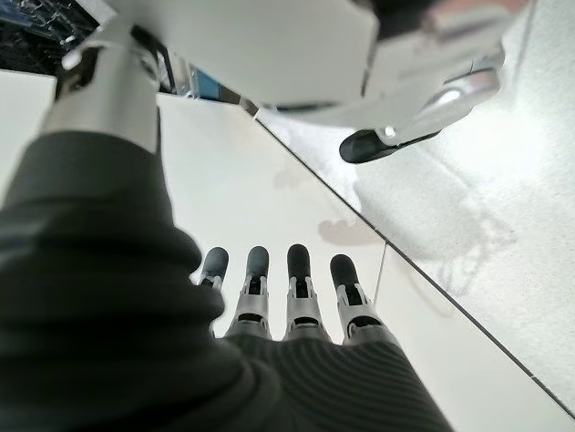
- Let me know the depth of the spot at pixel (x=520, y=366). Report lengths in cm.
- Roughly 57.6 centimetres.
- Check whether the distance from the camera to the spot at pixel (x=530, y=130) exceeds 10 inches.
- Yes.
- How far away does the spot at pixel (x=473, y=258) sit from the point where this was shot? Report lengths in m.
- Roughly 0.582 metres.
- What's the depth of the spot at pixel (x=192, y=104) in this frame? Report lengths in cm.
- Roughly 45.3 centimetres.
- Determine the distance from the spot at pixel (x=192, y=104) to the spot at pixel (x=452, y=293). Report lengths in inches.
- Roughly 25.5 inches.
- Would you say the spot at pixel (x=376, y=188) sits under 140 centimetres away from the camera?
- Yes.
